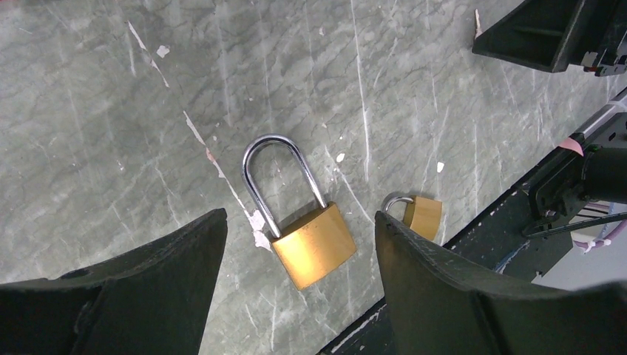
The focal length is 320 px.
Operator: How far forward, along the gripper's axis, is the small padlock at (x=423, y=216) from the tips of the jaws?
Robot: 72mm
Operator: The large brass padlock at (x=313, y=245): still ahead of the fingertips after they advance 70mm in the direction they face?
Robot: no
Operator: In this picture, the small padlock at (x=423, y=216) is left of the gripper or right?
Robot: right
Operator: Where does the large brass padlock at (x=313, y=245) sit laterally compared with the fingertips?
Robot: right 7mm
